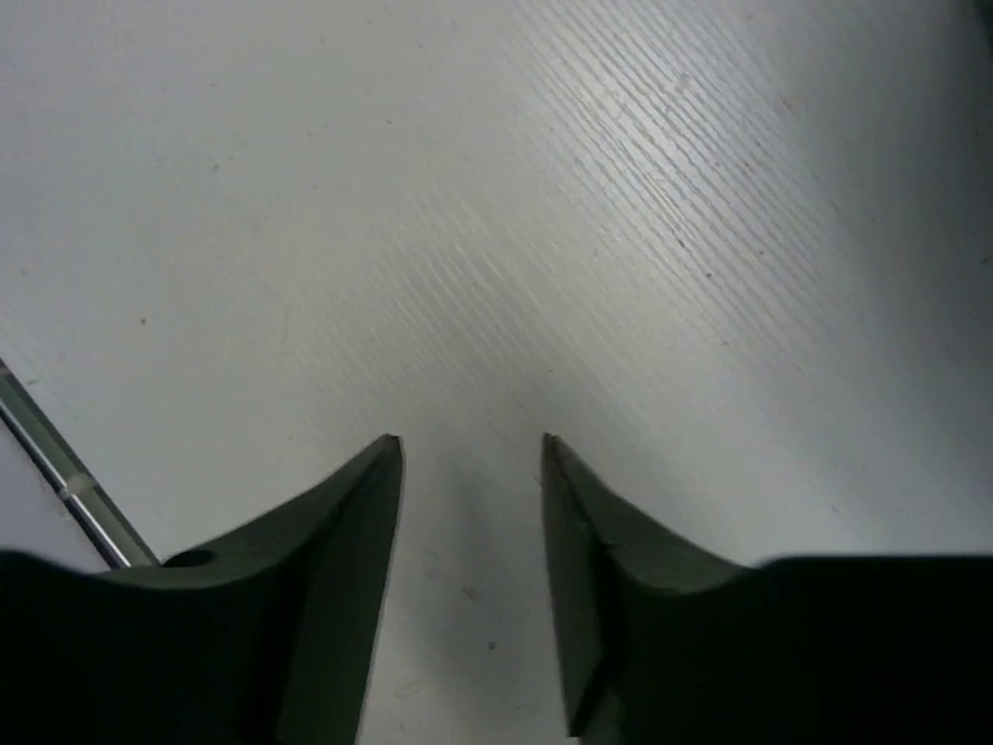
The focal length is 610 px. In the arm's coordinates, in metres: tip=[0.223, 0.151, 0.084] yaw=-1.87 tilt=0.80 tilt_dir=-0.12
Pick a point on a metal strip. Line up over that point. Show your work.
Metal strip: at (101, 520)
Spot straight below the gripper: (516, 408)
Gap right in the picture: about -0.183 m
Gap up in the picture: about -0.055 m
Picture right, in the arm's axes = (cos(yaw), sin(yaw)) = (cos(-1.87), sin(-1.87)) = (-0.295, -0.956)
Picture up, in the arm's axes = (-sin(yaw), cos(yaw)) = (0.956, -0.295)
Move = gap right * picture right + gap up * picture up = -0.183 * (-0.295, -0.956) + (-0.055) * (0.956, -0.295) = (0.001, 0.191) m
New position = tip + move = (0.223, 0.151) + (0.001, 0.191) = (0.224, 0.342) m
Length of the move = sqrt(0.001^2 + 0.191^2) = 0.191 m
Lined up before moving (within 0.02 m)? 0.191 >= 0.02, so no
